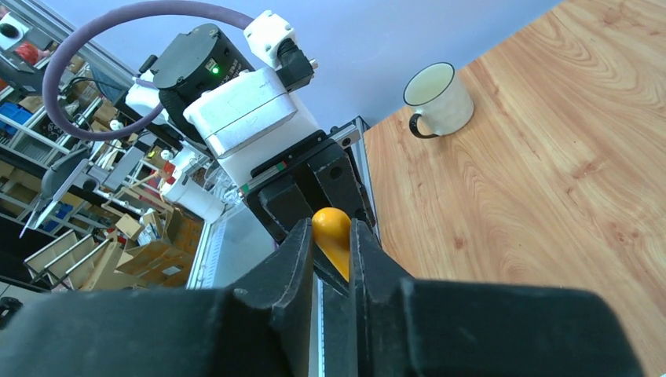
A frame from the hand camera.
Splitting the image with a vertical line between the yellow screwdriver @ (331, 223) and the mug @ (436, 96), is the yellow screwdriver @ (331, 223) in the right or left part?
left
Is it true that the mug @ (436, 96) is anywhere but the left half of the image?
yes
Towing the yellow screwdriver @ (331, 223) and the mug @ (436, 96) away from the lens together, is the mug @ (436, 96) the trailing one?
no
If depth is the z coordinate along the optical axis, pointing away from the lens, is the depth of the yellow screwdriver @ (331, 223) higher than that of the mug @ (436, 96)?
no
